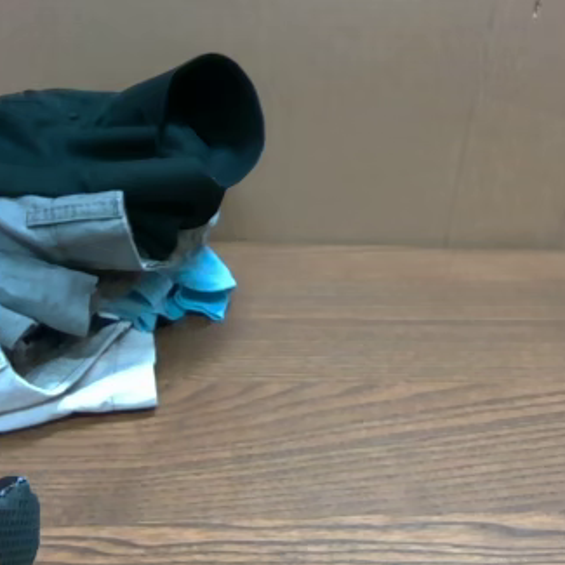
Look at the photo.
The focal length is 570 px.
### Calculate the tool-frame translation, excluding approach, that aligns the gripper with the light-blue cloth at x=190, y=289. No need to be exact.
10 cm to the left, 12 cm down

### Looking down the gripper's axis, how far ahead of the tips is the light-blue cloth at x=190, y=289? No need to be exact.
35 cm

